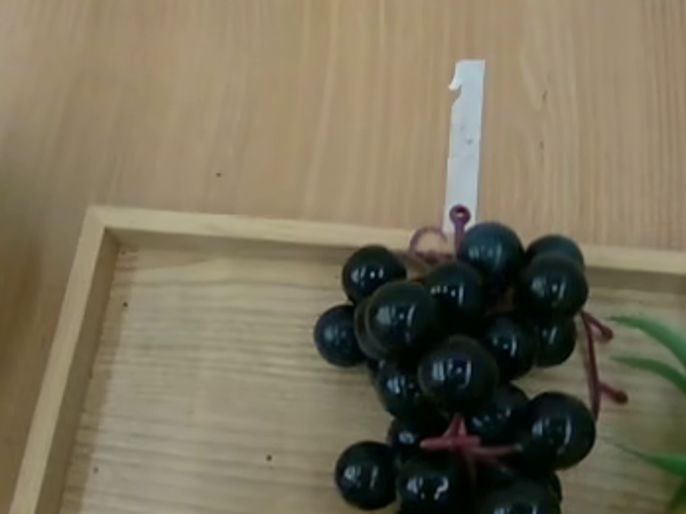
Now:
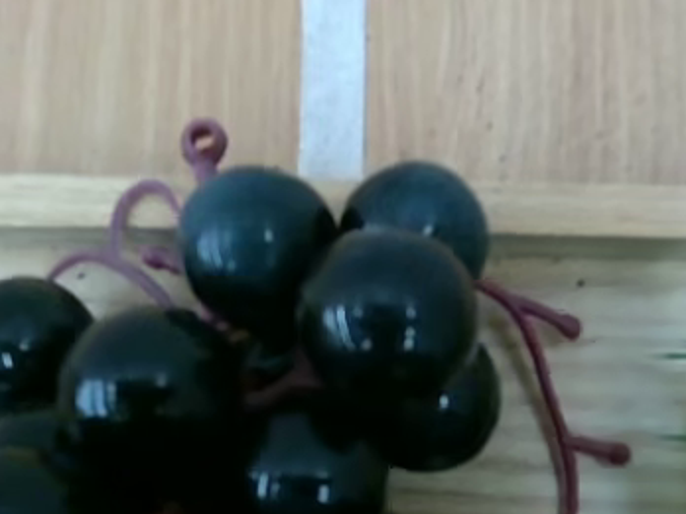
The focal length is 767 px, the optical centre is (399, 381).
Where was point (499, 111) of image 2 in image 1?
[543, 220]
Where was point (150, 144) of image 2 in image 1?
[369, 223]
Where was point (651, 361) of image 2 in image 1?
[615, 332]
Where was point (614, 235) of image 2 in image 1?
[597, 265]
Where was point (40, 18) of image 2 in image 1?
[317, 162]
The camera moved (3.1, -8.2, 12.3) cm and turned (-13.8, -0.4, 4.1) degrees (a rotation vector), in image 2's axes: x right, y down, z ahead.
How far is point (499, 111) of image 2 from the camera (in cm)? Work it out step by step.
Match in image 1: (543, 220)
Lens distortion: small
Corrected for the turn = (543, 220) rotated by (13.8, 0.4, -4.1) degrees = (541, 1)
Disparity in y = 1 − 111 = -110 px
Pixels from centre = 1 − 381 = -380 px
Depth = (focal length × move down − pixels from centre × move ahead) / disparity = (767 × (-8.2) − (-380) × 12.3) / (-110) = (-6289.4 − (-4674)) / (-110) = -1615.4 / (-110) = 14.7 cm
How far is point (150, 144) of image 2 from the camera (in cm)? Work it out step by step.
Match in image 1: (369, 223)
Lens distortion: small
Corrected for the turn = (369, 223) rotated by (13.8, 0.4, -4.1) degrees = (353, 19)
Disparity in x = 353 − 150 = 203 px
Pixels from centre = 353 − 399 = -46 px
Depth = (focal length × move right − pixels from centre × move ahead) / disparity = (767 × 3.1 − (-46) × 12.3) / 203 = (2377.7 − (-565.8)) / 203 = 2943.5 / 203 = 14.5 cm
